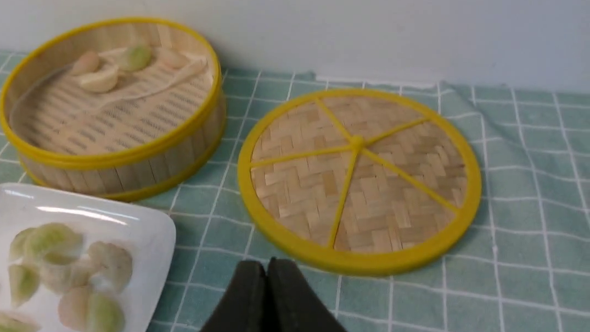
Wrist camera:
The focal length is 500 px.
* **width (the basket located at (135, 160)):** 9.7 in
* **distance from camera to the plate located at (15, 206):** 21.8 in
* **camera depth of the basket located at (135, 160):** 20.4 in
